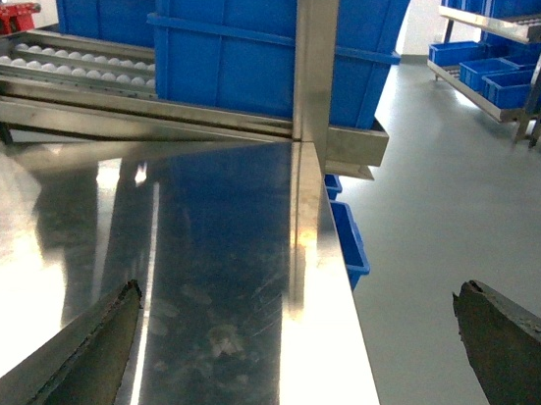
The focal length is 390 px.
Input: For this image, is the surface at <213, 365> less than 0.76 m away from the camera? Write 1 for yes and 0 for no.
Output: 1
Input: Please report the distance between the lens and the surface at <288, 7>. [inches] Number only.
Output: 28.0
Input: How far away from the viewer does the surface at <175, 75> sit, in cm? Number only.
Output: 78.9
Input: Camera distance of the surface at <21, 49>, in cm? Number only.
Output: 105.6
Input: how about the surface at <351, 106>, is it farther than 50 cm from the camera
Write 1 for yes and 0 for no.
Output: 1
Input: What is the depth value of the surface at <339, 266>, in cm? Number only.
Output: 43.8
